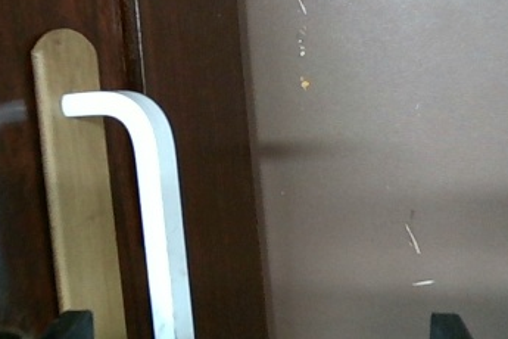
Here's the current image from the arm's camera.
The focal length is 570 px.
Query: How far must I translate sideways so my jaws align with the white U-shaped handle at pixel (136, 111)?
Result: 38 mm to the left to line up with the white U-shaped handle at pixel (136, 111).
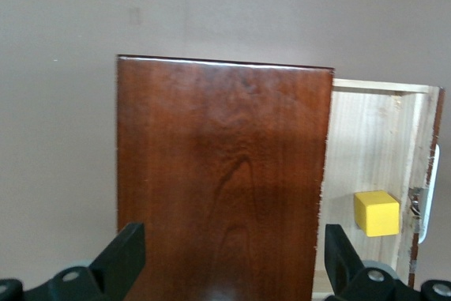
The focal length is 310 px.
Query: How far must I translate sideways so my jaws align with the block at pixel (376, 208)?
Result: 184 mm to the right to line up with the block at pixel (376, 208).
